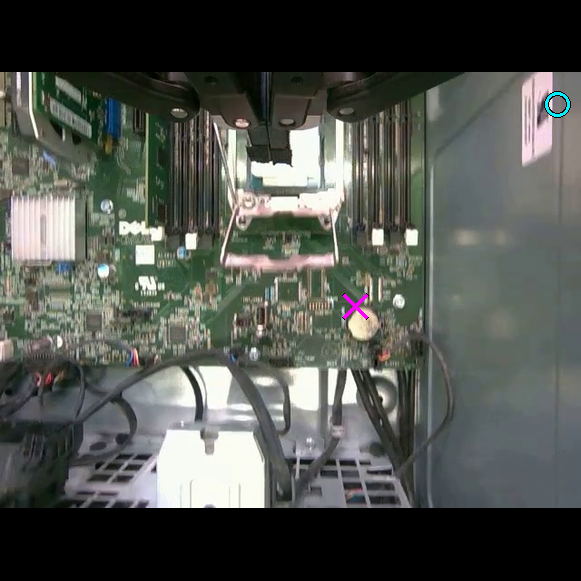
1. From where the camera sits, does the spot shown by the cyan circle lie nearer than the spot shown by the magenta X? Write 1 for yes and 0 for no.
1
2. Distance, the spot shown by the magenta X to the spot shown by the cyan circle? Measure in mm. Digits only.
150
